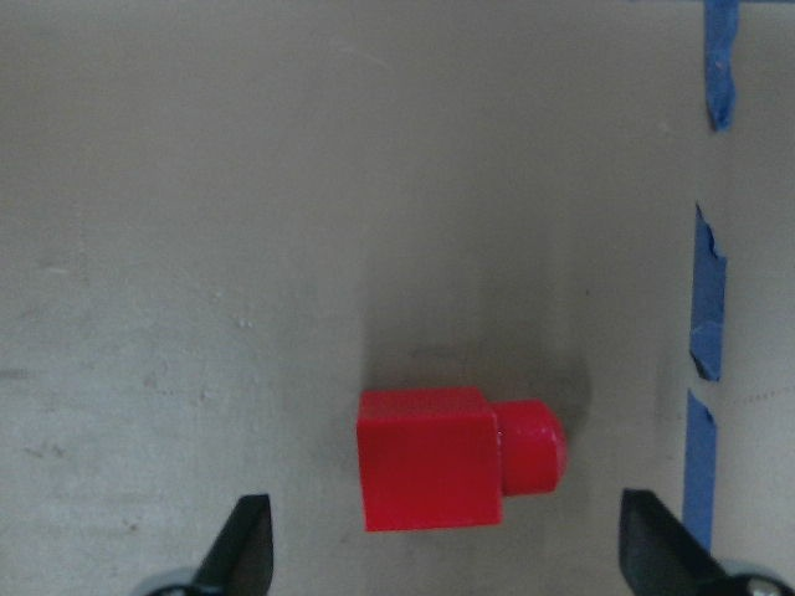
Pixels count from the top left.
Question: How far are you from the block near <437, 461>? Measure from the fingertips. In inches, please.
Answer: 0.8 inches

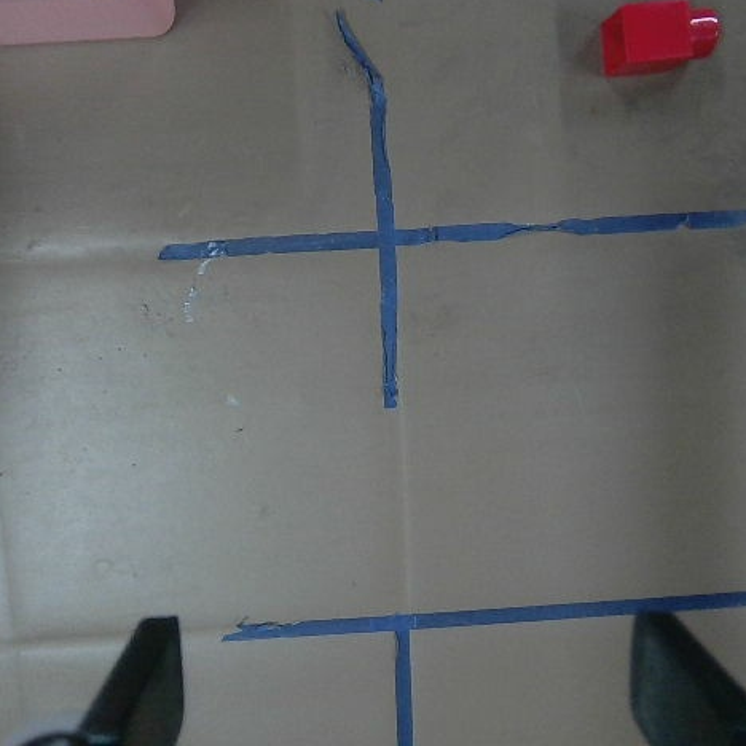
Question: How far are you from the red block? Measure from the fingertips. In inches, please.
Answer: 14.2 inches

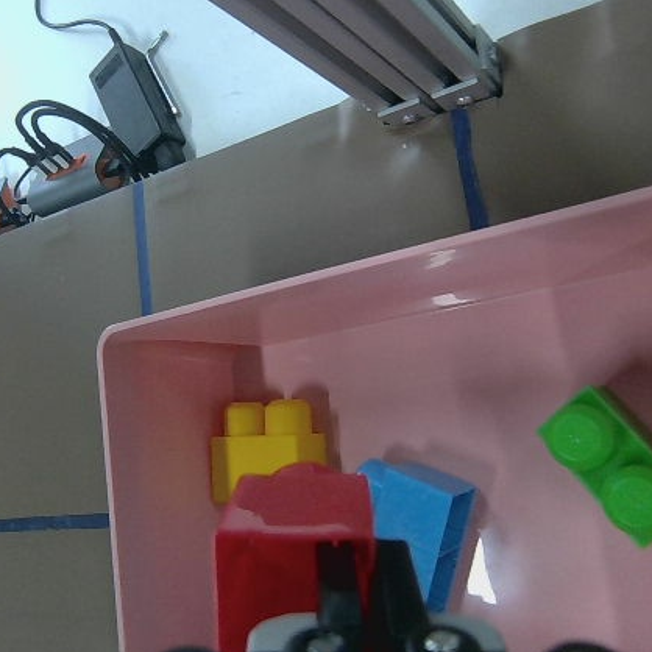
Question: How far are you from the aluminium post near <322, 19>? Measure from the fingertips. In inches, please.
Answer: 9.0 inches

